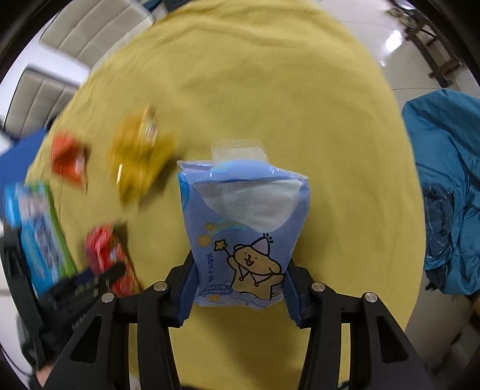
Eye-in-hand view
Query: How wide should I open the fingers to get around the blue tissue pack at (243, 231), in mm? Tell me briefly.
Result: A grasp on the blue tissue pack at (243, 231) requires a jaw opening of about 55mm.
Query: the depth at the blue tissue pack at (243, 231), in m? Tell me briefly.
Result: The distance between the lens and the blue tissue pack at (243, 231) is 0.086m.
